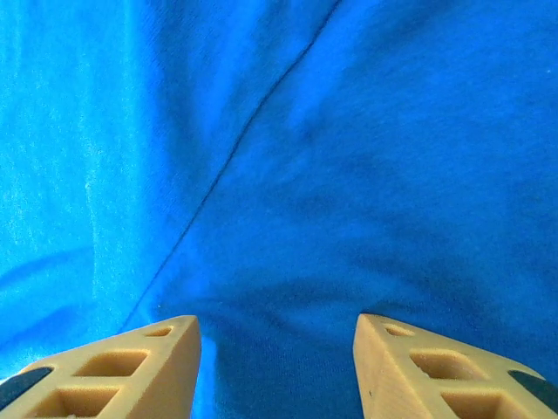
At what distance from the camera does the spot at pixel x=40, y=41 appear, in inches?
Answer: That's 4.2 in.
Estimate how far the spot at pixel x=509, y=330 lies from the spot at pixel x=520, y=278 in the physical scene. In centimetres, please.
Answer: 1.3 cm or so.
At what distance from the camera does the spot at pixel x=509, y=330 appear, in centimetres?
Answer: Approximately 7.7 cm.
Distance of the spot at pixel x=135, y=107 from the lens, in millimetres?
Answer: Somewhere near 97 mm.
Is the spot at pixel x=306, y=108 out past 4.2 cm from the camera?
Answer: Yes.
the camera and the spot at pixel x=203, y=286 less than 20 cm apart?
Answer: Yes.
